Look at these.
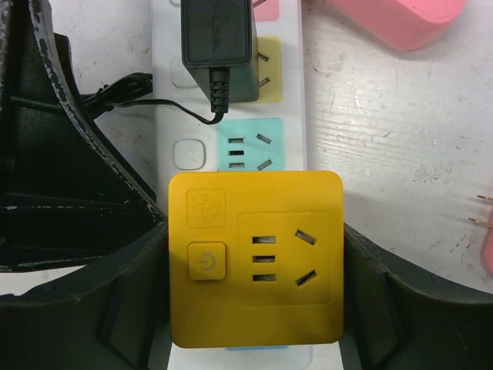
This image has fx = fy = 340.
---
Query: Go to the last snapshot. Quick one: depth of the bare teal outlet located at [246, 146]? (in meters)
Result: 0.172
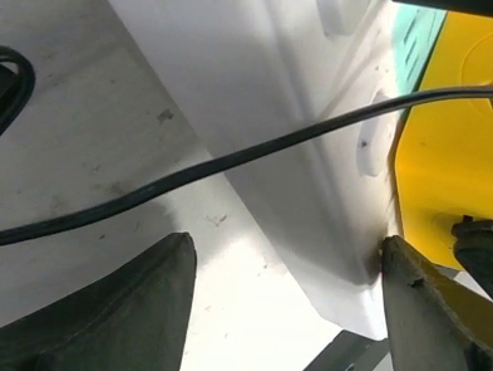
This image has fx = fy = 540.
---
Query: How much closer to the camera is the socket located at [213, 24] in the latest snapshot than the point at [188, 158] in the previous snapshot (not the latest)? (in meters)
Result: 0.104
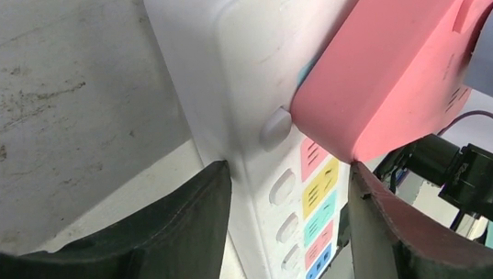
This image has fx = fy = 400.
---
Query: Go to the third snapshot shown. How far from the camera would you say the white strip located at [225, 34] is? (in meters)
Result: 0.100
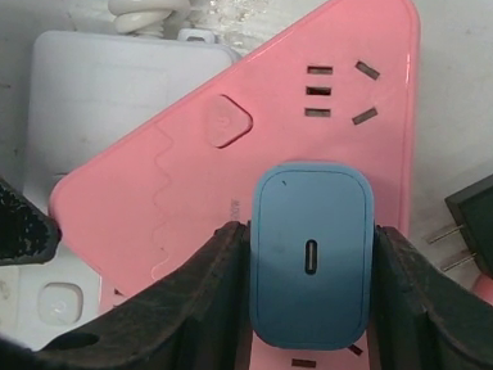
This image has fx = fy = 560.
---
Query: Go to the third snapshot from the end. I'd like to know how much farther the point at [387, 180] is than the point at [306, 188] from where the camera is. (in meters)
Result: 0.023
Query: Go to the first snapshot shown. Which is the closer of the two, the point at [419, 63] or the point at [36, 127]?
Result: point at [36, 127]
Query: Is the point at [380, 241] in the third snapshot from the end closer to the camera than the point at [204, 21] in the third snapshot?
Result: No.
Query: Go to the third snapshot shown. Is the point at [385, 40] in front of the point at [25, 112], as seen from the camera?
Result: No.
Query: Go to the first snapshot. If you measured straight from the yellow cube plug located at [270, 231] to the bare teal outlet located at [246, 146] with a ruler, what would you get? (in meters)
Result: 0.071
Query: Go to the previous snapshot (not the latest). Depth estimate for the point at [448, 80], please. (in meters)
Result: 0.160
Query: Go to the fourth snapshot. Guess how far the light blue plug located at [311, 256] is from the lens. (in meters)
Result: 0.126
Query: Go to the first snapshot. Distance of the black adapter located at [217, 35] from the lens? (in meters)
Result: 0.124
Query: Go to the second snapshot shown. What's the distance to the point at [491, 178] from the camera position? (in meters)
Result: 0.114
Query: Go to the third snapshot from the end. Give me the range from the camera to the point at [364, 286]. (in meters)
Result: 0.140
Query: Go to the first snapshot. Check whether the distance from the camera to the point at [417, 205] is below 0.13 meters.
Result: No.
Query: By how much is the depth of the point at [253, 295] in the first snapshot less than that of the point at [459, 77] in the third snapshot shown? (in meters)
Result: 0.062
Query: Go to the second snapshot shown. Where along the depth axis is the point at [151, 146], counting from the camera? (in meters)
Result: 0.134
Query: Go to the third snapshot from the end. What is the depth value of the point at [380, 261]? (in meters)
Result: 0.140
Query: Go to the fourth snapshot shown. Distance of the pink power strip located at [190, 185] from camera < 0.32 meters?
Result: Yes.
